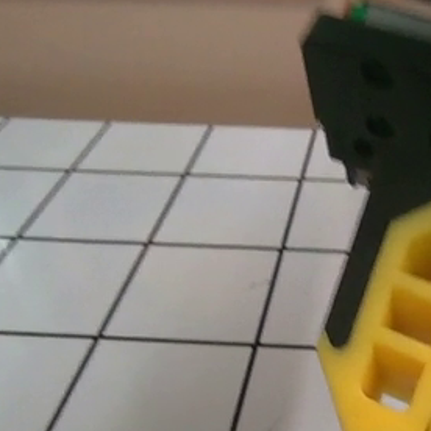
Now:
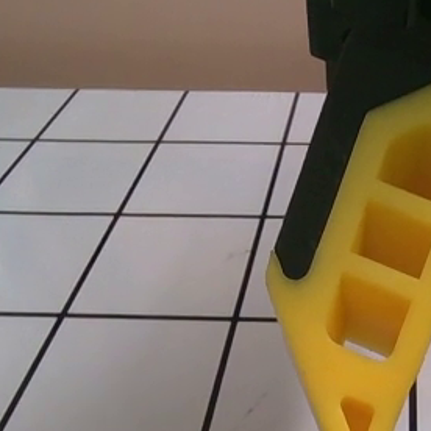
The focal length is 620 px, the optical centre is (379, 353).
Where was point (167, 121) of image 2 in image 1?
[193, 155]
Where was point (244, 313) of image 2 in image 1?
[264, 339]
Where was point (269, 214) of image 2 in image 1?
[287, 247]
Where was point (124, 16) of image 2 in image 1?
[154, 55]
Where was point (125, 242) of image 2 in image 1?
[155, 270]
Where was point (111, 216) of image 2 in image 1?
[142, 245]
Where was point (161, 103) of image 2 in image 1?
[187, 138]
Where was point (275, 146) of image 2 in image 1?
[294, 181]
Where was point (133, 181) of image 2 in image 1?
[161, 213]
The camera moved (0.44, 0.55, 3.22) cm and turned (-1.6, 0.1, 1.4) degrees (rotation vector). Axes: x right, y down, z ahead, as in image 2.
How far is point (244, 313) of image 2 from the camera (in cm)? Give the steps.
Match in image 1: (264, 339)
Lens distortion: small
With the camera's turn undone = (264, 339) rotated by (1.6, -0.1, -1.4) degrees = (262, 324)
Shift in x = 262 - 244 = 18 px
Pixels from centre = 262 - 379 = -117 px
Depth = (focal length × move right - pixels from centre × move ahead) / shift = (620 × 0.44 - (-117) × 3.22) / 18 = (272.8 - (-376.74)) / 18 = 649.54 / 18 = 36.1 cm
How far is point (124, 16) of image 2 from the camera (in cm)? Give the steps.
Match in image 1: (154, 55)
Lens distortion: too large to triangulate
Depth ≈ 56.2 cm
